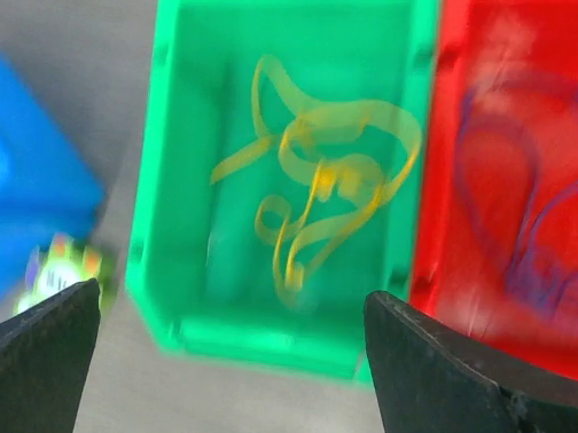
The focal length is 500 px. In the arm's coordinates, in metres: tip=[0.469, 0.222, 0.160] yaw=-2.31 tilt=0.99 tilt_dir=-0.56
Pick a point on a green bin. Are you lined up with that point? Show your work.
Green bin: at (345, 24)
Spot straight below the gripper: (294, 290)
Gap right in the picture ≈ 0.033 m
Gap up in the picture ≈ 0.122 m
Picture right, in the arm's axes = (cos(yaw), sin(yaw)) = (cos(-2.31), sin(-2.31)) = (-0.674, -0.739)
Picture up, in the arm's axes = (-sin(yaw), cos(yaw)) = (0.739, -0.674)
Move = gap right × picture right + gap up × picture up = 0.033 × (-0.674, -0.739) + 0.122 × (0.739, -0.674) = (0.068, -0.107) m
Goal = tip + move = (0.469, 0.222) + (0.068, -0.107) = (0.537, 0.115) m
Distance to move = √(0.068² + (-0.107)²) = 0.127 m
Lined up (within 0.02 m)? 0.127 ≥ 0.02, so no
